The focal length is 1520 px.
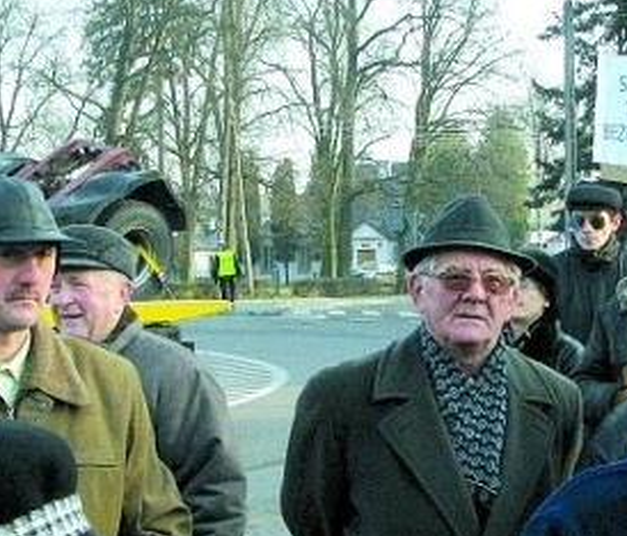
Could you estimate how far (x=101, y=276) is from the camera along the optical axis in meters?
4.40

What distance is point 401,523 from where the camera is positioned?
10.9 ft

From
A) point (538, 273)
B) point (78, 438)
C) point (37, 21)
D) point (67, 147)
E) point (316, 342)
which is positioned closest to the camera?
point (78, 438)

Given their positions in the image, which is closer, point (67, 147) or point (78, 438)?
point (78, 438)

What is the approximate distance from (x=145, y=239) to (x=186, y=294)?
27316 mm

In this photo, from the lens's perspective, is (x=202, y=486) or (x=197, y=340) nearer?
(x=202, y=486)

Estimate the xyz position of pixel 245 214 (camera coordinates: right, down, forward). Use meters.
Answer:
(-2.91, -2.31, 65.75)

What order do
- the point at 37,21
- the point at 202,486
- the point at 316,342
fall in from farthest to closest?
1. the point at 37,21
2. the point at 316,342
3. the point at 202,486

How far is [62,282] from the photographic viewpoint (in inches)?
174

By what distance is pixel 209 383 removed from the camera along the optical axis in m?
4.29

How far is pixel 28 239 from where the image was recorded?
3.41 metres

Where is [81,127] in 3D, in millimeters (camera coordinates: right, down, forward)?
(-7683, -4647, 50469)

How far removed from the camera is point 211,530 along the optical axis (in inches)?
159

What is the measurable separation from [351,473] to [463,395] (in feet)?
1.03

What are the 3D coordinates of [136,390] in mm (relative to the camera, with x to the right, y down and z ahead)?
(-418, 288, 3570)

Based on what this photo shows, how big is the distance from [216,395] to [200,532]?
1.32 feet

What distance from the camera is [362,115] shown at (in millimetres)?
62301

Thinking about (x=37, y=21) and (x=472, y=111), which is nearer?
(x=37, y=21)

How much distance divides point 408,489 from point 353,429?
200 millimetres

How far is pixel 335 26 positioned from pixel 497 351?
2311 inches

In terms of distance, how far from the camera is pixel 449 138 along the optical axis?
62.2m

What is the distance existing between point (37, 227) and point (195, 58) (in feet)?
170

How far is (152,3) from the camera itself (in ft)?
163
